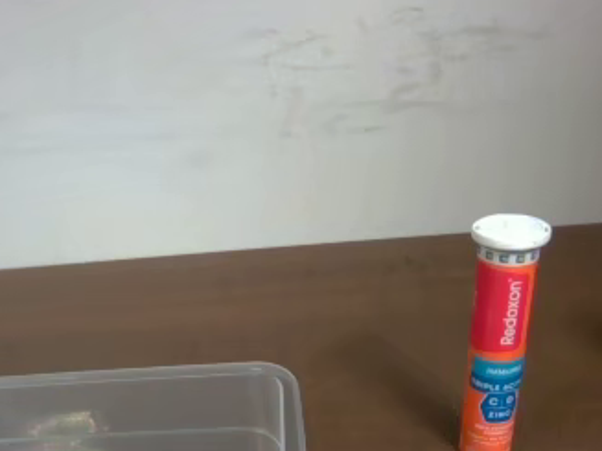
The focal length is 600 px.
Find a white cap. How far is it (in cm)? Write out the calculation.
Pixel: (505, 231)
Edges: (472, 232), (551, 232)
Size in the image = 551 - 472 = 79 px
Actual size ≈ 3.5 cm
Depth = focal length × actual size / size in the image = 600 × 3.5 / 79 = 26.6 cm
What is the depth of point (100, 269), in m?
0.64
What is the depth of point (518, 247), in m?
0.27
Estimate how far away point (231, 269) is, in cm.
60.1
